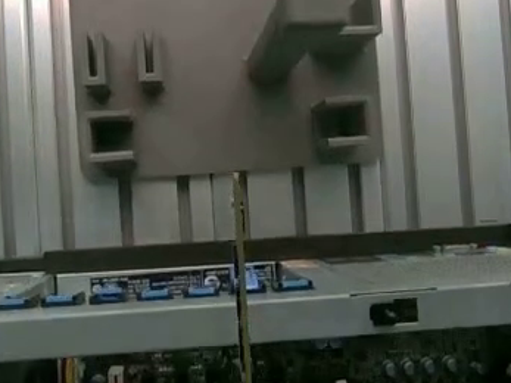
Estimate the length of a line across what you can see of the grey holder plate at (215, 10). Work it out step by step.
True size ≈ 20.0 cm
Endpoints: (71, 20), (377, 0)
Size in pixels = √((377 − 71)² + (20 − 0)²) = 307 px
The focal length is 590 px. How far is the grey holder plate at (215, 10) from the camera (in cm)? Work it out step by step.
Distance = focal length × true size / size in pixels = 590 × 20.0 / 307 = 38.4 cm
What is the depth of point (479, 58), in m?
0.413
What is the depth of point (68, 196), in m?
0.394
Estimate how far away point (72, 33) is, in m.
0.392
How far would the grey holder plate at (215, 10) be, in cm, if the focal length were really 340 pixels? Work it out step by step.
Distance = focal length × true size / size in pixels = 340 × 20.0 / 307 = 22.1 cm
